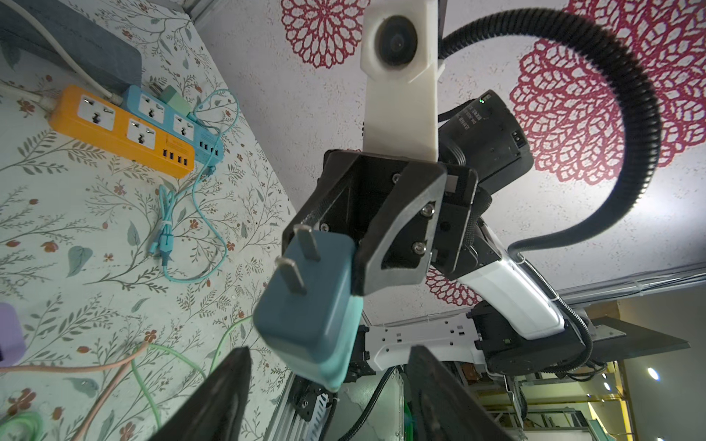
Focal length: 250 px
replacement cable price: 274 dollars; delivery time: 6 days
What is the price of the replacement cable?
The replacement cable costs 274 dollars.
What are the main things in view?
Robot arm, plug, power strips, cables, patterned tablecloth
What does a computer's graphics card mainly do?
It processes and produces the images shown on the screen.
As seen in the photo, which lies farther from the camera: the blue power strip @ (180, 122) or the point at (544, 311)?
blue power strip @ (180, 122)
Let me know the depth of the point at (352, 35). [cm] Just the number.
56.7
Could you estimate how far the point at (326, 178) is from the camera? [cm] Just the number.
13.4
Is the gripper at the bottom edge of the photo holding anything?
No, its dark fingers are open and nothing is clearly held between them.
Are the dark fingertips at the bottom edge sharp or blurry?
Blurry
